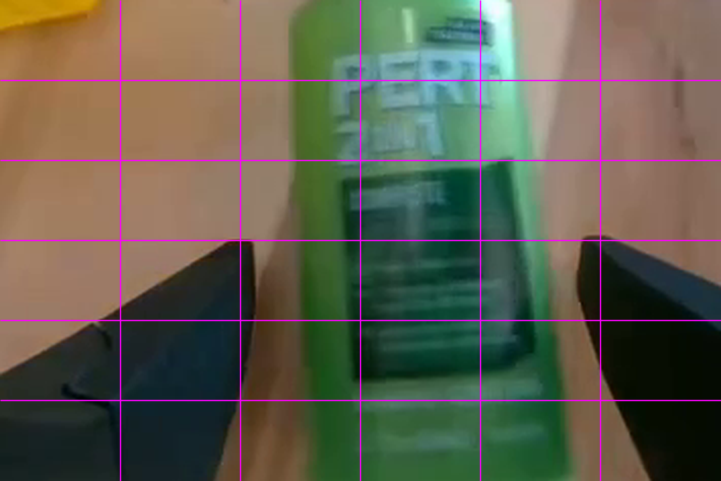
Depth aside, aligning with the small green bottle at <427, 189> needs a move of 0 centimetres to the left and 2 centimetres up.
